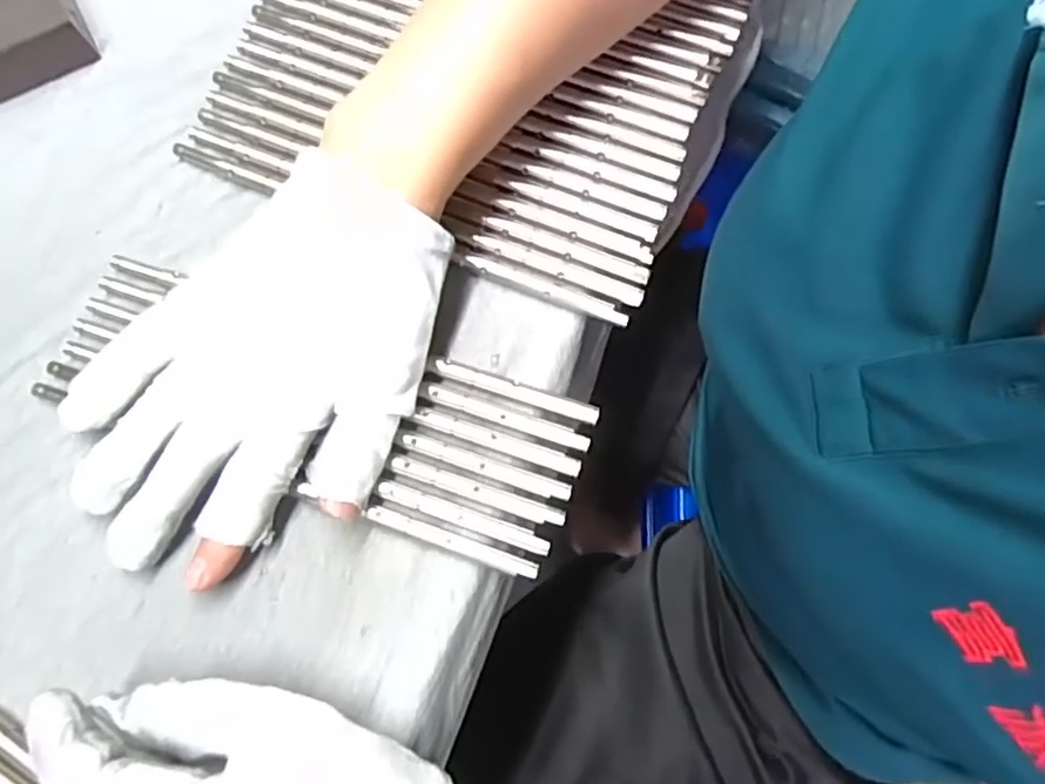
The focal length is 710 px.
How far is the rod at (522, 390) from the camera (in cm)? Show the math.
Edge pixels: (428, 364), (598, 417)
Real span ≈ 7.0 cm
Span in the image = √((598 - 428)² + (417 - 364)²) = 178 px
Distance = focal length · real span / span in the image = 710 · 7.0 / 178 = 27.9 cm
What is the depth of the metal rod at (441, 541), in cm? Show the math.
Edge pixels: (367, 511), (536, 574)
Real span ≈ 6.7 cm
Span in the image = √((536 - 367)² + (574 - 511)²) = 180 px
Distance = focal length · real span / span in the image = 710 · 6.7 / 180 = 26.4 cm
